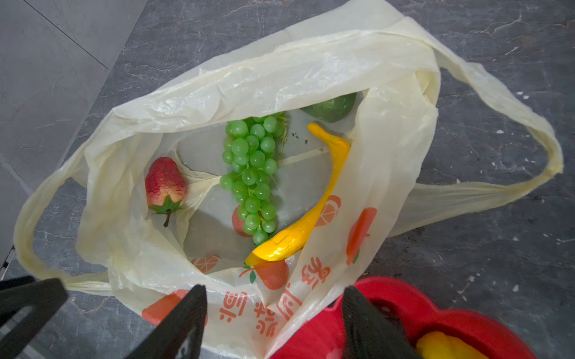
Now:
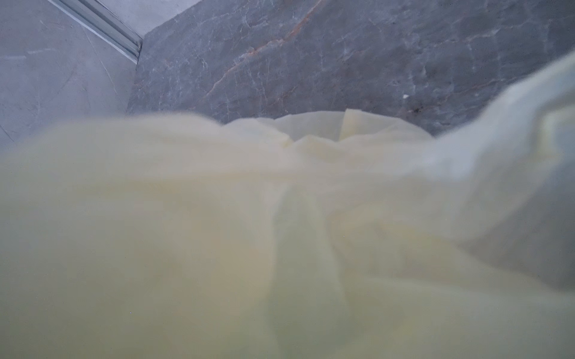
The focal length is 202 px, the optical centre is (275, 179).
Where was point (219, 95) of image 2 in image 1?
[233, 19]
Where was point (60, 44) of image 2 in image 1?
out of view
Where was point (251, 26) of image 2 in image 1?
out of view
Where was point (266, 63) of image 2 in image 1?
[269, 12]
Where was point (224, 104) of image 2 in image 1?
[235, 26]
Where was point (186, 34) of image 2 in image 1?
out of view
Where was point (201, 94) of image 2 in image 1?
[220, 14]
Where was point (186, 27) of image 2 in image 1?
out of view
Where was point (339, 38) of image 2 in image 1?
[310, 14]
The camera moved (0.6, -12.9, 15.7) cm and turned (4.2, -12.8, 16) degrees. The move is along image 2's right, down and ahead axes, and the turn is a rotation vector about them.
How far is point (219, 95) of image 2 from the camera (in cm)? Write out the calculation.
Match in image 1: (233, 19)
Lens distortion: small, but non-square pixels can throw off triangulation
Depth by eye ≈ 23.2 cm
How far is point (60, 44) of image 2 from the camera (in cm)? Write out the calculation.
Match in image 1: out of view, so can't triangulate
Depth by eye ≈ 33.1 cm
